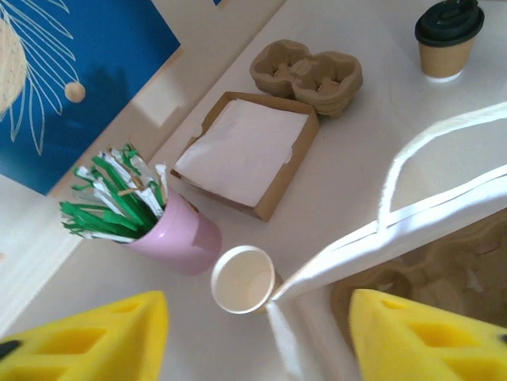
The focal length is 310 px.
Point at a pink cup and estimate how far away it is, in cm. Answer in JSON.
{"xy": [184, 240], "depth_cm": 45.9}
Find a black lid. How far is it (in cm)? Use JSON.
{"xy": [451, 21], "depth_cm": 44.8}
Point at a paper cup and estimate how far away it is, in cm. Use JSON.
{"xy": [245, 279], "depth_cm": 47.6}
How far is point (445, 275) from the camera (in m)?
0.31
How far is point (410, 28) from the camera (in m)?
0.61
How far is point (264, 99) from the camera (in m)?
0.61
